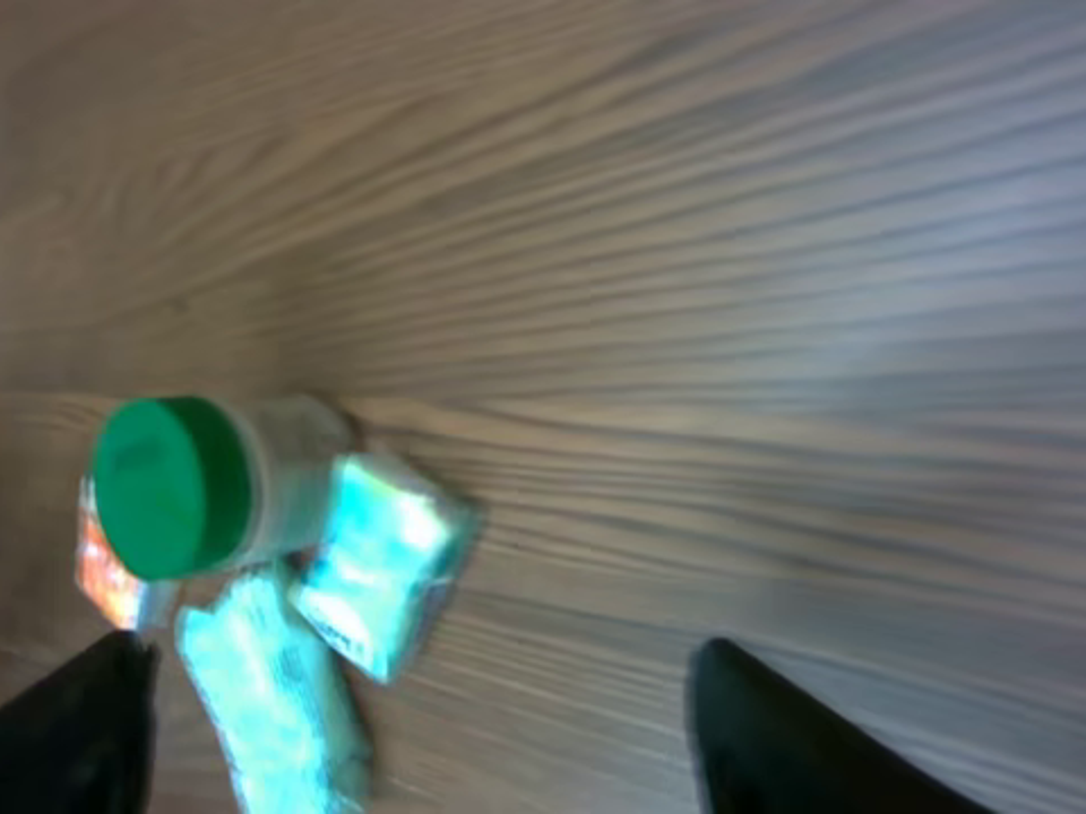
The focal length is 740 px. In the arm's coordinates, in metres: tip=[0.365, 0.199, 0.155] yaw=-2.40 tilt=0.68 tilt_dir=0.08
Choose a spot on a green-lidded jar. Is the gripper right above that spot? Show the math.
Green-lidded jar: at (177, 485)
Spot straight below the gripper: (718, 503)
Error right in the picture ≈ -0.156 m
Error up in the picture ≈ 0.002 m
Picture right, in the arm's axes = (cos(yaw), sin(yaw)) = (cos(-2.40), sin(-2.40)) = (-0.737, -0.675)
Picture up, in the arm's axes = (-sin(yaw), cos(yaw)) = (0.675, -0.737)
Move = error right × picture right + error up × picture up = -0.156 × (-0.737, -0.675) + 0.002 × (0.675, -0.737) = (0.116, 0.104) m
Target = tip + move = (0.365, 0.199) + (0.116, 0.104) = (0.481, 0.303) m
Length of the move = √(0.116² + 0.104²) = 0.156 m
Lined up (within 0.02 m)? 0.156 ≥ 0.02, so no
